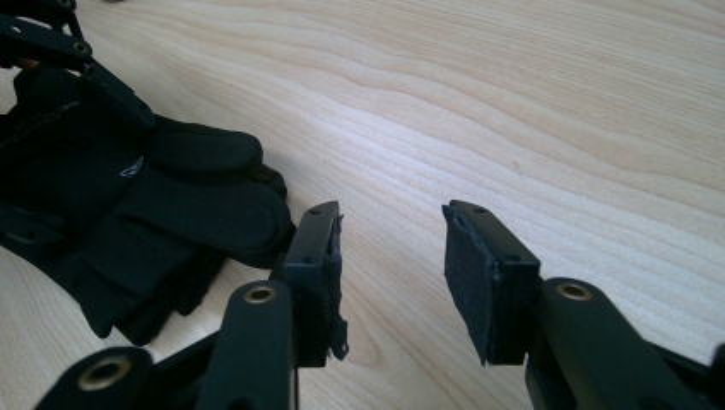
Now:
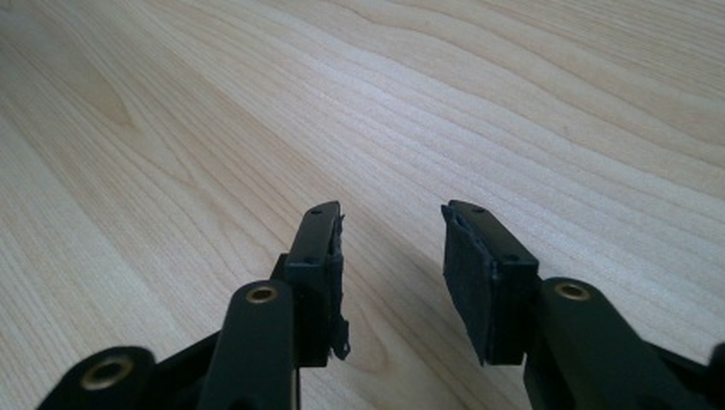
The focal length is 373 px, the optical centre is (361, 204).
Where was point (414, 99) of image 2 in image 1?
[395, 146]
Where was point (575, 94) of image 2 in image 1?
[522, 136]
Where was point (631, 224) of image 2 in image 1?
[569, 237]
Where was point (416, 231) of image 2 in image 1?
[400, 251]
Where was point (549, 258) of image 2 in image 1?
hidden
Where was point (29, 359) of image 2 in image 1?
hidden
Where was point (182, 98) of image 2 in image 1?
hidden
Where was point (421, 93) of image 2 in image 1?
[400, 140]
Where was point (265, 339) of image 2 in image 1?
on the gripper
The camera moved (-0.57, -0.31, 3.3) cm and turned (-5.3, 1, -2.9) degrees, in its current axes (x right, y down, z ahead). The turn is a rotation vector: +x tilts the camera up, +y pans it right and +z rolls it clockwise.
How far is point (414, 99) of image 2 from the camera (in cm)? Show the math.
Match in image 1: (395, 146)
Lens distortion: small
Corrected for the turn = (395, 146) rotated by (5.3, -1, 2.9) degrees = (393, 112)
Shift in x = 393 - 414 = -21 px
Pixels from centre = 393 - 361 = 32 px
Depth = (focal length * move right - pixels from centre * move ahead) / shift = (373 * (-0.57) - 32 * 3.3) / (-21) = (-212.61 - 105.6) / (-21) = -318.21 / (-21) = 15.2 cm
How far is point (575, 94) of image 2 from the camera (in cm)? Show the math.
Match in image 1: (522, 136)
Lens distortion: small
Corrected for the turn = (522, 136) rotated by (5.3, -1, 2.9) degrees = (522, 109)
Shift in x = 522 - 575 = -53 px
Pixels from centre = 522 - 361 = 161 px
Depth = (focal length * move right - pixels from centre * move ahead) / shift = (373 * (-0.57) - 161 * 3.3) / (-53) = (-212.61 - 531.3) / (-53) = -743.91 / (-53) = 14.0 cm
